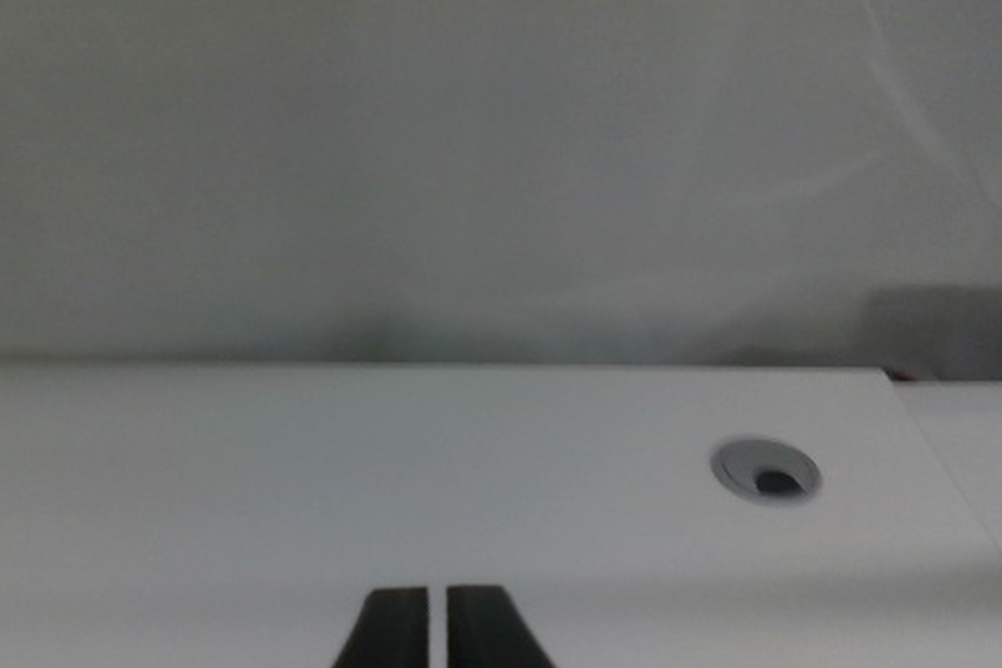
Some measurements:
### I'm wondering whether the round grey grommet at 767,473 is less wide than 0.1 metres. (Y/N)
Y

